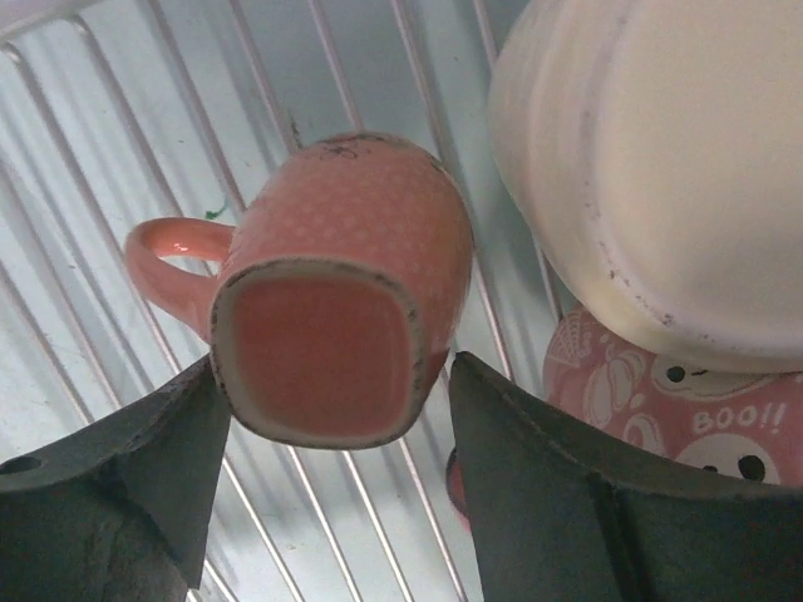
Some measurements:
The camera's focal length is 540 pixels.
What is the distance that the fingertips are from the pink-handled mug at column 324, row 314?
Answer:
Roughly 4.2 centimetres
